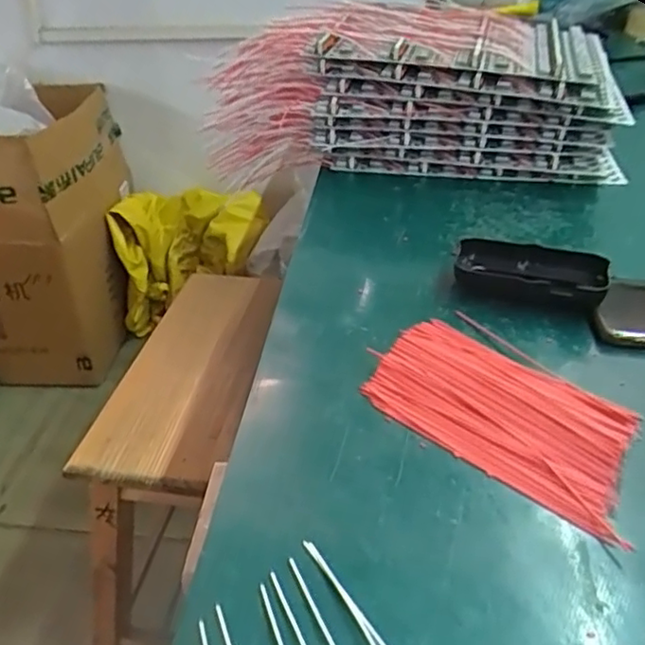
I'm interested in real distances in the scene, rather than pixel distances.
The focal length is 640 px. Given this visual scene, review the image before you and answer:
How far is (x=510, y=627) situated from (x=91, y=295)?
122.6cm

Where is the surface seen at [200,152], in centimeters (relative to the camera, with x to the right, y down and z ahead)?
(-25.9, -36.2, 133.9)

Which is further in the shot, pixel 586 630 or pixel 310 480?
pixel 310 480

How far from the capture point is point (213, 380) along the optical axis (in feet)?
2.384

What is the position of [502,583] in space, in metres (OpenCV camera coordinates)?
(0.081, 0.118, 0.292)

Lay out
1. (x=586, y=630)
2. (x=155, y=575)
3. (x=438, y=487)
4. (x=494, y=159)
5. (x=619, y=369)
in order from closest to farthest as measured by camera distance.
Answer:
(x=586, y=630)
(x=438, y=487)
(x=619, y=369)
(x=494, y=159)
(x=155, y=575)

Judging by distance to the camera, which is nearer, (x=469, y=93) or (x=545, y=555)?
(x=545, y=555)

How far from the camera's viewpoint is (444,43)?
1.961ft

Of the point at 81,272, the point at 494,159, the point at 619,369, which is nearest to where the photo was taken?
the point at 619,369

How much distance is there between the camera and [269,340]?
0.434 m

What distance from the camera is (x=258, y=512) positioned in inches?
12.76

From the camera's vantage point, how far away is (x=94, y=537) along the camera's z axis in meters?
1.122

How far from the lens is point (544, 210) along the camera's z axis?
1.914 ft

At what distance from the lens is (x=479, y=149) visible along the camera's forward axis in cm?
60.7

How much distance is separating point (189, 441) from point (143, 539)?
551mm

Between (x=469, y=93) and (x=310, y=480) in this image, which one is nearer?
(x=310, y=480)

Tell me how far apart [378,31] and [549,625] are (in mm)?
543

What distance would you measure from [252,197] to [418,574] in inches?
44.63

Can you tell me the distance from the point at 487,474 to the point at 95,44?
133.8 centimetres

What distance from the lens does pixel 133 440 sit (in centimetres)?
64.4

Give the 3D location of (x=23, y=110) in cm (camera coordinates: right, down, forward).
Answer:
(-61.9, -43.9, 129.8)

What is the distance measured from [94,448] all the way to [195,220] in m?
0.867

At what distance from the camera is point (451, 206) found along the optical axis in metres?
0.587
